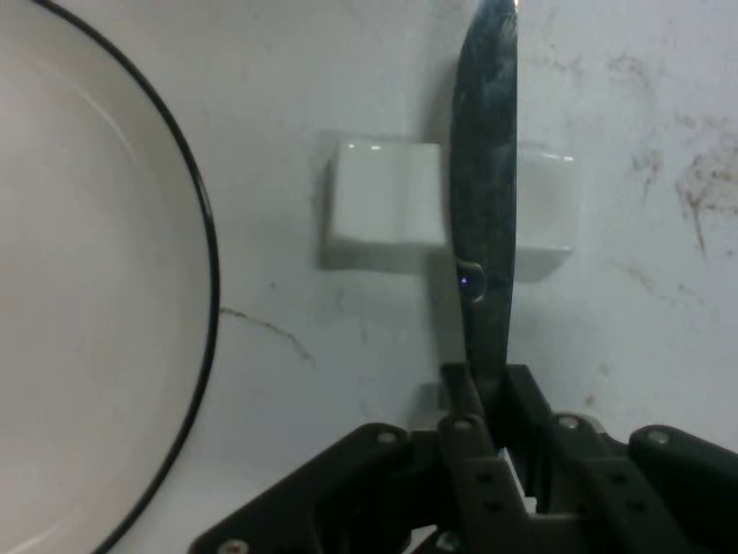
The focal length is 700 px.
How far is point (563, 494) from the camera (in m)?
0.124
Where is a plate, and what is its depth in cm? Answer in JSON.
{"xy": [108, 253], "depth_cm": 20.5}
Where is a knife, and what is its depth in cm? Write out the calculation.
Pixel: (482, 167)
Edge pixels: (450, 207), (515, 208)
Size in pixels = sqrt((515 - 450)^2 + (208 - 207)^2) = 65 px
Physical size ≈ 1.8 cm
Depth = focal length * physical size / size in pixels = 700 * 1.8 / 65 = 19.4 cm
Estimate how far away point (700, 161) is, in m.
0.217
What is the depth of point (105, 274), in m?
0.204
